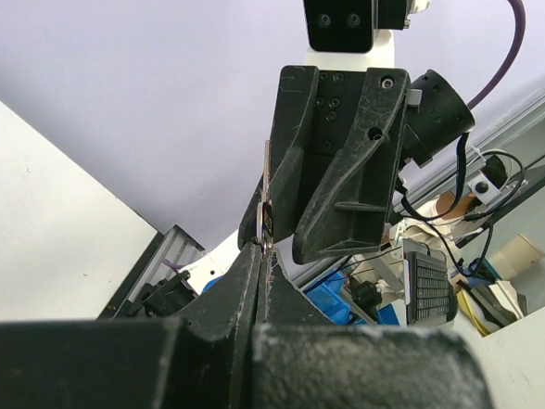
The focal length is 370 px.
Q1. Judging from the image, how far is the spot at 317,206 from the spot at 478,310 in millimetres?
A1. 2752 millimetres

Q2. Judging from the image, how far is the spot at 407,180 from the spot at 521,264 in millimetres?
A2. 2417 millimetres

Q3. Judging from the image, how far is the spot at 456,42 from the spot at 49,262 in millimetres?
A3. 772 millimetres

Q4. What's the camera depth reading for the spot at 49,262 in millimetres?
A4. 557 millimetres

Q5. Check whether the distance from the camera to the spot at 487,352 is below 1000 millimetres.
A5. No

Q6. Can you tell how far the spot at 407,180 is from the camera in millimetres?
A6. 755 millimetres

